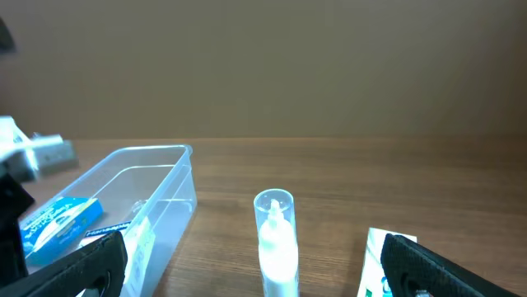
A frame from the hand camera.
- Is the container @ (140,182) right of the gripper or left of it?
- Left
- Estimate the camera's range to the bottle @ (273,200).
- 182 millimetres
- Q: lateral offset of the bottle @ (273,200) from the end effector's fingertips.
- Right 8 millimetres
